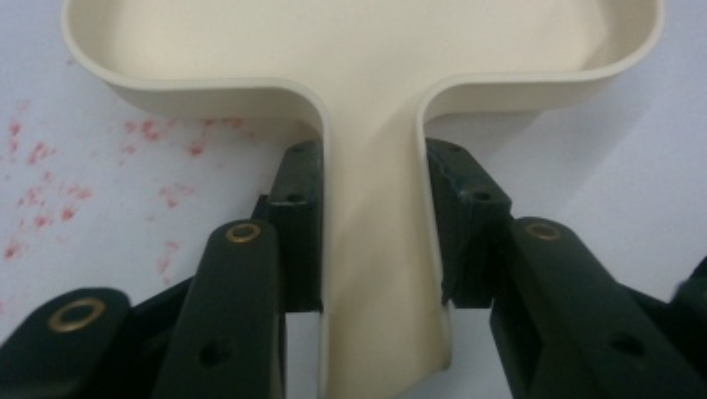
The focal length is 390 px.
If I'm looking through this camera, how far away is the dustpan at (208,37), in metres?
~0.121 m.
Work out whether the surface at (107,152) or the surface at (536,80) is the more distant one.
The surface at (107,152).
